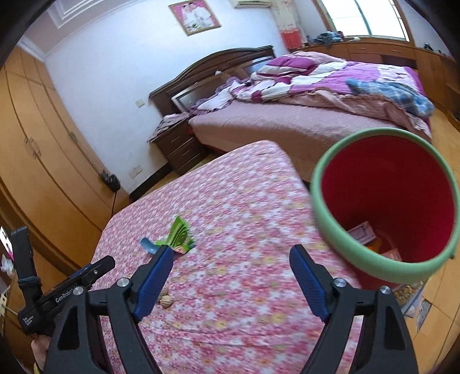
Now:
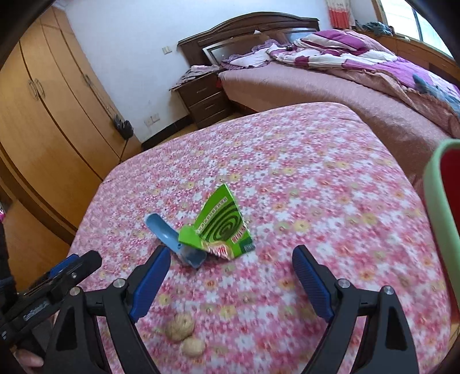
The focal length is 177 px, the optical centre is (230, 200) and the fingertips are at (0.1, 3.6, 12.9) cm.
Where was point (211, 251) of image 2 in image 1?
[175, 250]
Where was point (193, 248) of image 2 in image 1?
[172, 249]
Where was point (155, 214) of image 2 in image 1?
[145, 238]
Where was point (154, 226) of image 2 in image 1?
[145, 245]
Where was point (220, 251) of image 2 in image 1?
[179, 250]
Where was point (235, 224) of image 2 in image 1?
[185, 235]
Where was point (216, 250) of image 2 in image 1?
[178, 250]
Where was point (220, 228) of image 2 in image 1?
[179, 239]
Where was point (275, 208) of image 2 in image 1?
[206, 223]
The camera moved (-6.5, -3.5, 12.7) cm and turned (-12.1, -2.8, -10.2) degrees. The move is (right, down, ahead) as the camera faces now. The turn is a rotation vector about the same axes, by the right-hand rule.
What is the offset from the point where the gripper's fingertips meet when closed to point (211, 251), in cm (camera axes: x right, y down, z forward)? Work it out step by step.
Same point in image 1: (175, 250)
Lens distortion: small
Without the rotation = (175, 250) rotated by (12.1, 2.8, 10.2) degrees = (181, 202)
Shift in y = 202 − 251 = -49 px
Pixels from centre = 202 − 200 = 2 px
Depth = (focal length × move down − pixels from centre × move ahead) / shift = (177 × (-3.5) − 2 × 12.7) / (-49) = (-619.5 − 25.4) / (-49) = -644.9 / (-49) = 13.2 cm
Right of the camera ≈ -1.5 cm
Down from the camera ≈ 4.0 cm
Offset = (right, down, depth) − fingertips = (-1.5, 4.0, 13.2) − (0.1, 3.6, 12.9) = (-1.6, 0.4, 0.3) cm
Is that point where the fingertips would close? yes
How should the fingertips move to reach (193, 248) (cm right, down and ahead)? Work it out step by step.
Same point in image 1: (172, 249)
Lens distortion: small
Without the rotation = (172, 249) rotated by (12.1, 2.8, 10.2) degrees = (179, 201)
Shift in y = 201 − 248 = -47 px
Pixels from centre = 201 − 200 = 1 px
Depth = (focal length × move down − pixels from centre × move ahead) / shift = (177 × (-3.5) − 1 × 12.7) / (-47) = (-619.5 − 12.7) / (-47) = -632.2 / (-47) = 13.5 cm
Right of the camera ≈ -2.9 cm
Down from the camera ≈ 3.9 cm
Offset = (right, down, depth) − fingertips = (-2.9, 3.9, 13.5) − (0.1, 3.6, 12.9) = (-3.0, 0.3, 0.6) cm
Is that point where the fingertips would close? maybe
